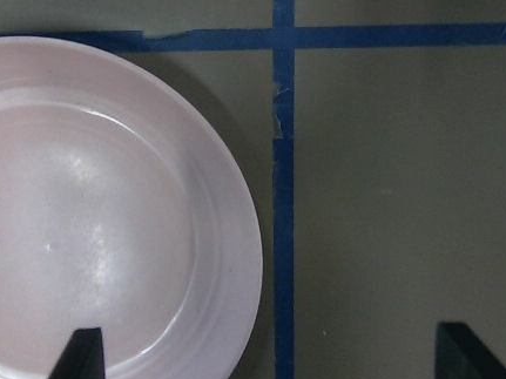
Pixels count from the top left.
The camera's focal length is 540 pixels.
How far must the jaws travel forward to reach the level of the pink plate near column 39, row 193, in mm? 91 mm
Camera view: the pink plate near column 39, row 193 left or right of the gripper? Left
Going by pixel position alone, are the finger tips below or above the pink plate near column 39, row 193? Below
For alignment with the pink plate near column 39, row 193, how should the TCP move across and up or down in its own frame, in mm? 97 mm left and 25 mm up
